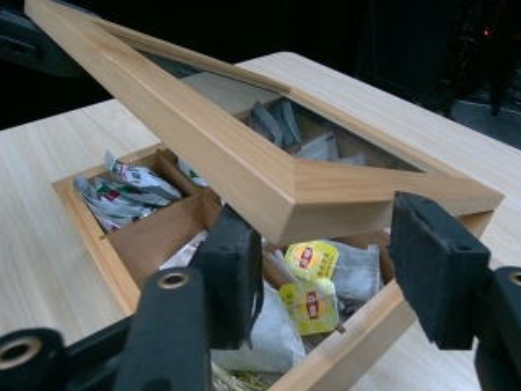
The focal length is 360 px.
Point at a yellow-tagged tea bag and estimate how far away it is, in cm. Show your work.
Position in the image: (306, 297)
Opposite edges: (305, 280), (313, 333)
Apparent span = √((313 - 305)² + (333 - 280)²) = 54 px
True span ≈ 2.8 cm
Depth = focal length × true span / apparent span = 360 × 2.8 / 54 = 18.7 cm
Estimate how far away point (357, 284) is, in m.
0.22
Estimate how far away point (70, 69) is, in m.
0.20
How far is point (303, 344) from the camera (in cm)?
18.7
